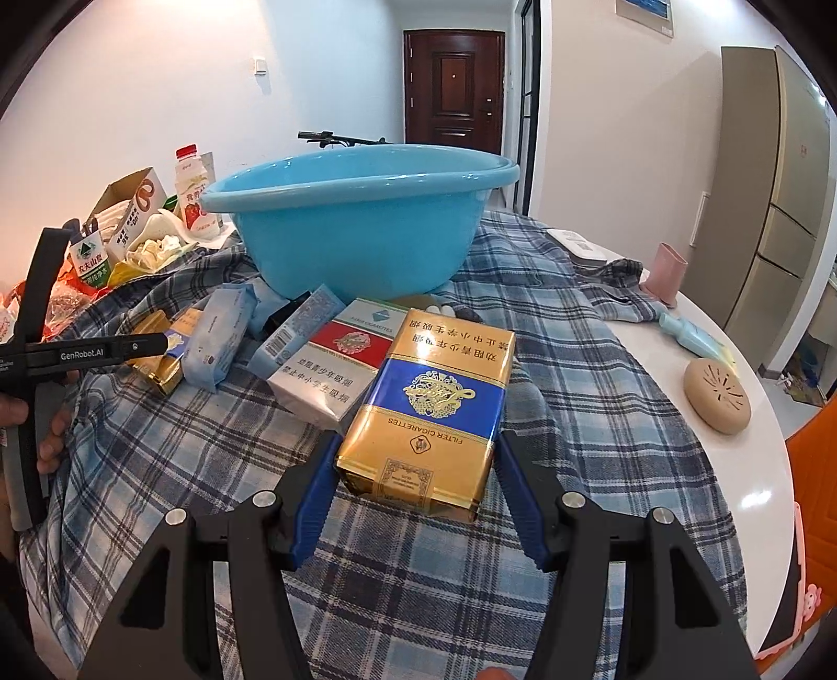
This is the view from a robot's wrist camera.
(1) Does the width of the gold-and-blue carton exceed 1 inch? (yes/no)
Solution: yes
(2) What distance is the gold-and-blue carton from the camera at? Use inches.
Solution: 4.2
